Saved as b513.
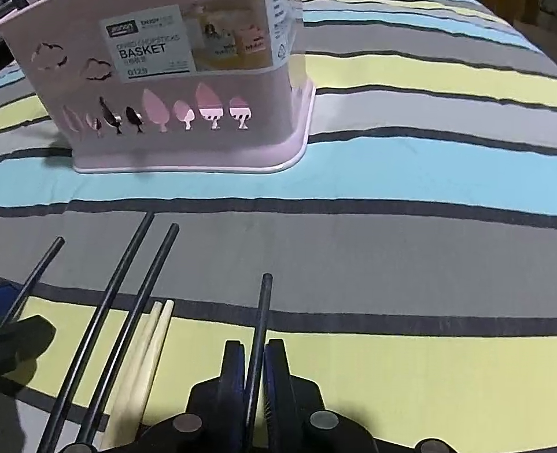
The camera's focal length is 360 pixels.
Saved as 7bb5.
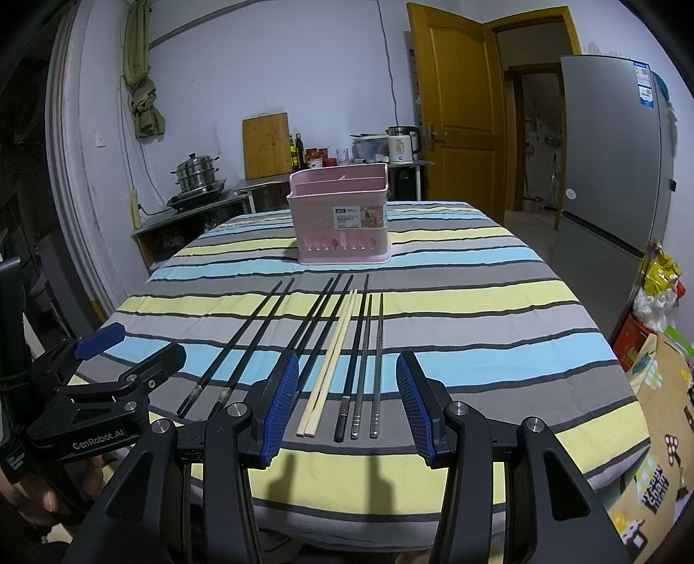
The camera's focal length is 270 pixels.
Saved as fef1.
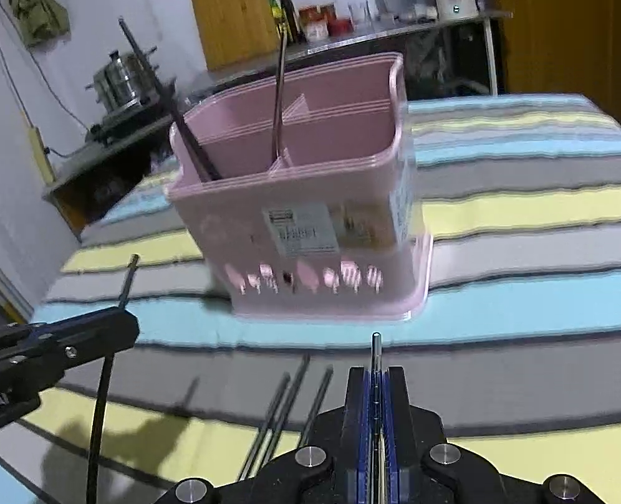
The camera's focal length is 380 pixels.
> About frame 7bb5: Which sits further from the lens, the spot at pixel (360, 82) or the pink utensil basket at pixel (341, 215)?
the spot at pixel (360, 82)
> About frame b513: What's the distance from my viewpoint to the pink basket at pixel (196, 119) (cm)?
16 centimeters
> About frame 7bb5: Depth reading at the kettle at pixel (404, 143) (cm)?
136 centimeters
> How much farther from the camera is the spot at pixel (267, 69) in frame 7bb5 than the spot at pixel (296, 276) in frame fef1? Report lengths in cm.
105 centimeters
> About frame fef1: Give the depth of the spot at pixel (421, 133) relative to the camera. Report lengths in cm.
43 centimeters
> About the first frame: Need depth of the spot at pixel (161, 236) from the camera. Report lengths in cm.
16 centimeters
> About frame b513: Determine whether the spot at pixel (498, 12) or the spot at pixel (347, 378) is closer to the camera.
the spot at pixel (347, 378)
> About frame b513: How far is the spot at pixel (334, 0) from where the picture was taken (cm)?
34 centimeters
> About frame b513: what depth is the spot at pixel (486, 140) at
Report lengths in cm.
17 centimeters
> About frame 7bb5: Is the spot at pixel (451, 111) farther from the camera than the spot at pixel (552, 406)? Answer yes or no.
yes
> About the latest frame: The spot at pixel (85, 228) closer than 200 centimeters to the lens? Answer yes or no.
yes
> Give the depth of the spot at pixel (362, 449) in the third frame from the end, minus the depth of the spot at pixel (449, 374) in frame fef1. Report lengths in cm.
-13 centimeters
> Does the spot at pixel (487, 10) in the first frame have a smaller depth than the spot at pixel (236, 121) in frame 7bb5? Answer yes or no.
yes
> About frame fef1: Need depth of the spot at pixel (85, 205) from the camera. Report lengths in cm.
140 centimeters
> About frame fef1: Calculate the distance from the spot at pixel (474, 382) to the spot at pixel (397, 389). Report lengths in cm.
11 centimeters
